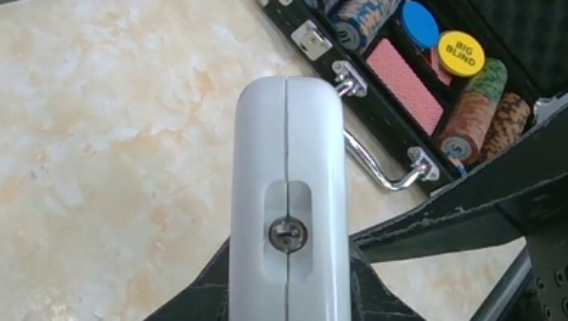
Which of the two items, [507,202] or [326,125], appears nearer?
[326,125]

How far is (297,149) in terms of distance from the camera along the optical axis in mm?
88

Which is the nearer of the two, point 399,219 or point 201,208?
point 399,219

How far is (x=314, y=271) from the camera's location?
84 mm

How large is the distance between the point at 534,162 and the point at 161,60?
305 millimetres

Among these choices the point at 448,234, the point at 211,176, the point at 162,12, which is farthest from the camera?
the point at 162,12

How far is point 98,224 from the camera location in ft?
1.166

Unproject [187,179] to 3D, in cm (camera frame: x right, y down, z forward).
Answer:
(-6.3, 1.3, 40.4)

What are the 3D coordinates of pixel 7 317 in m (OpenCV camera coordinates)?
(-0.138, 0.078, 0.308)

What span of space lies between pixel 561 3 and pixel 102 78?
486 mm

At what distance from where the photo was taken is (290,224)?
85 mm

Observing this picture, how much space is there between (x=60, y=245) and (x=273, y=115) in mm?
279

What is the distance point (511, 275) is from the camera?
58.2 centimetres

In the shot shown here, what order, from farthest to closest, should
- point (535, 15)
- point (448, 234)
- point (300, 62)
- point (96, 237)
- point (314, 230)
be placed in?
point (535, 15) > point (300, 62) > point (96, 237) > point (448, 234) > point (314, 230)

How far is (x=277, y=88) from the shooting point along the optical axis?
93 mm

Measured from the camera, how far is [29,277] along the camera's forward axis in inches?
12.65

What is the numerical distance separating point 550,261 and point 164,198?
24.3cm

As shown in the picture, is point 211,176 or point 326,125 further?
point 211,176

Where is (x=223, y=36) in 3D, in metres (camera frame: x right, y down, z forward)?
(-0.046, -0.094, 0.473)

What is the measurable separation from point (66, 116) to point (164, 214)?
82 millimetres

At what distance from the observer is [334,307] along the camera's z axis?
0.274 ft

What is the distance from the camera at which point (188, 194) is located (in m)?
0.401
